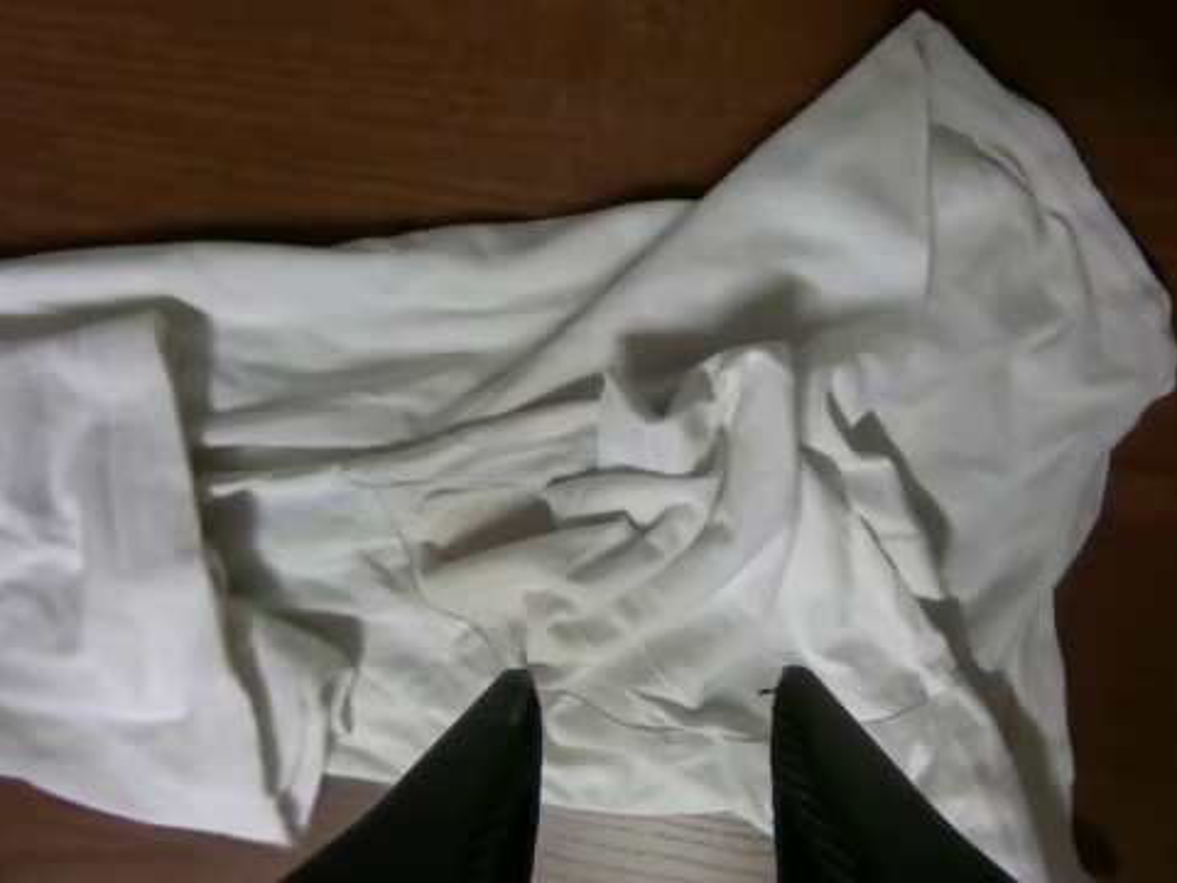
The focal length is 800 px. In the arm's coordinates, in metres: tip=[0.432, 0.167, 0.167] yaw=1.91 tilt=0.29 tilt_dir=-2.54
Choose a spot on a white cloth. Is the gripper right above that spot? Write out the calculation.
White cloth: at (651, 450)
Spot straight below the gripper: (698, 475)
Offset right in the picture ~ -0.014 m
Offset up in the picture ~ 0.007 m
Picture right, in the arm's axes = (cos(yaw), sin(yaw)) = (cos(1.91), sin(1.91)) = (-0.333, 0.943)
Picture up, in the arm's axes = (-sin(yaw), cos(yaw)) = (-0.943, -0.333)
Move = offset right * picture right + offset up * picture up = -0.014 * (-0.333, 0.943) + 0.007 * (-0.943, -0.333) = (-0.002, -0.016) m
Target = tip + move = (0.432, 0.167) + (-0.002, -0.016) = (0.430, 0.151) m
Distance to move = sqrt((-0.002)**2 + (-0.016)**2) = 0.016 m
Lined up (within 0.02 m)? 0.016 < 0.02, so yes
